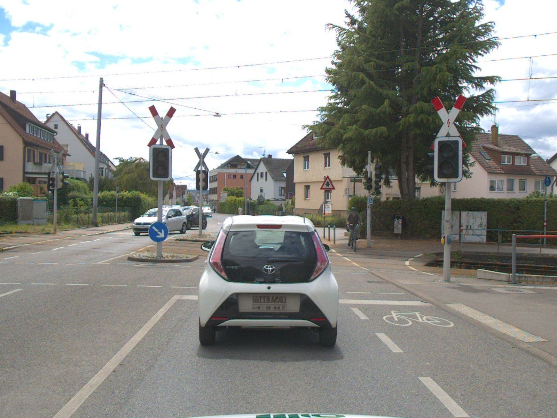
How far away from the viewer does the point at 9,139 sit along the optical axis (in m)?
52.5

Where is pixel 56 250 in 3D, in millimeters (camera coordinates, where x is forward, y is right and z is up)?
(20509, -8150, -1460)

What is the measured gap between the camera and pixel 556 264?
21.6m

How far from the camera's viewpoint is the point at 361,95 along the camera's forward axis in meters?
25.0

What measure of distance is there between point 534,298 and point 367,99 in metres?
16.1

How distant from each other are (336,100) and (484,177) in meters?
35.6

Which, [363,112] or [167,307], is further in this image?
[363,112]

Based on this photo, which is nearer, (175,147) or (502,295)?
(502,295)

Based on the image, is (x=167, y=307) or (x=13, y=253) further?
(x=13, y=253)

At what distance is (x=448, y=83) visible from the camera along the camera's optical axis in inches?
1091

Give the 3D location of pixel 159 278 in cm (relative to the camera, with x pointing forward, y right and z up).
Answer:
(1259, -266, -148)

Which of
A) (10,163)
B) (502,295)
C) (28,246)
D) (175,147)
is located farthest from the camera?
(10,163)

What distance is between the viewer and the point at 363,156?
25.9 metres

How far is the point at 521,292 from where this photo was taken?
37.5ft

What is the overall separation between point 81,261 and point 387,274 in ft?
29.0

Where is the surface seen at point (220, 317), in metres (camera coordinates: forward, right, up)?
(6.08, -0.63, -1.12)

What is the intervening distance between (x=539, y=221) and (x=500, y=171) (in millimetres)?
34599

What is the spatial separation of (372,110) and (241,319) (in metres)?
19.2

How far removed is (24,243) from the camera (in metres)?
23.1

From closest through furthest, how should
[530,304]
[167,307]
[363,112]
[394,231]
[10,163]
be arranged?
[167,307] < [530,304] < [363,112] < [394,231] < [10,163]

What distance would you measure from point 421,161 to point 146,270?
2229 cm

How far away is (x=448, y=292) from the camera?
36.7ft

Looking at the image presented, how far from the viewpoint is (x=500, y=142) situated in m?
63.5
